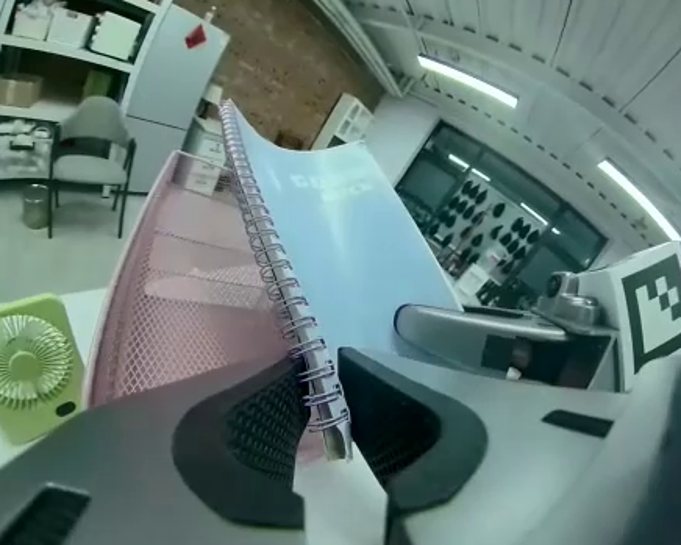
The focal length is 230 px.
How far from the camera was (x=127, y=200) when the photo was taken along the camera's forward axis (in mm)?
1452

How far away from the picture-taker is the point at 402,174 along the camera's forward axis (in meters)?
3.937

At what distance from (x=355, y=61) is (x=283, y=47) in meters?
1.342

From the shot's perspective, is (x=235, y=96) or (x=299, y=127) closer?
(x=235, y=96)

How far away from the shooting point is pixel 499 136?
3119 millimetres

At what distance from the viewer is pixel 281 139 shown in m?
2.910

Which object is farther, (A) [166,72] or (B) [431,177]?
(B) [431,177]

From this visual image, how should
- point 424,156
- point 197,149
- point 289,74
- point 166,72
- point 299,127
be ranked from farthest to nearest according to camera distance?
point 424,156 > point 299,127 > point 289,74 > point 197,149 > point 166,72

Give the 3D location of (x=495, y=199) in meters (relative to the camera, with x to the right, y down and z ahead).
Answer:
(2.600, -1.127, 3.451)

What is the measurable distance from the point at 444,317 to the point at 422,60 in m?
3.085

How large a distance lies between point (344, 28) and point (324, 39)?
30.1 cm

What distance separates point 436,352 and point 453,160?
14.515ft

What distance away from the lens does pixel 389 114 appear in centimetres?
371.0

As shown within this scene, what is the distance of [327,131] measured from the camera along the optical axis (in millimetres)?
3237

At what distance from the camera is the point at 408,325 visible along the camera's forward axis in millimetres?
154

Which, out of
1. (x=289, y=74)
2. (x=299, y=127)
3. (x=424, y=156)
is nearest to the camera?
(x=289, y=74)

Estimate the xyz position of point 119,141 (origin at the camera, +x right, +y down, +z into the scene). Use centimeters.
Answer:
(-138.5, -77.2, 97.0)

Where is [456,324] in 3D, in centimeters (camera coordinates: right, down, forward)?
(6.7, 3.1, 13.1)

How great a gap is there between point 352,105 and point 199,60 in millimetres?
2444

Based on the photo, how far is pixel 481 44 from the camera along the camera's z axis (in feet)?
4.691

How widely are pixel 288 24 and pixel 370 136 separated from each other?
2.524 meters

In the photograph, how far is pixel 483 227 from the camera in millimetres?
3603

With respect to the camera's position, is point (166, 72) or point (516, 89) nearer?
point (166, 72)
